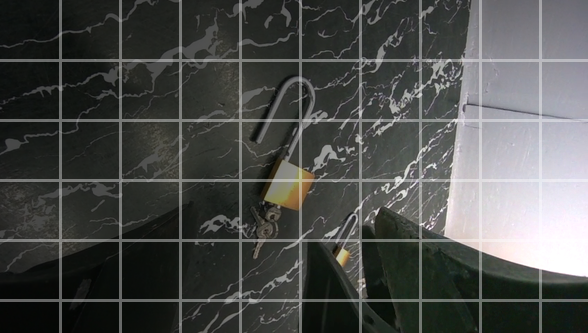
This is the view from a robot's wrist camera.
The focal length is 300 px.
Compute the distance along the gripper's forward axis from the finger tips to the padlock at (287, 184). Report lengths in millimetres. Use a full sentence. Along where the gripper points, the separation between its tips and the padlock at (287, 184) is 106 mm.
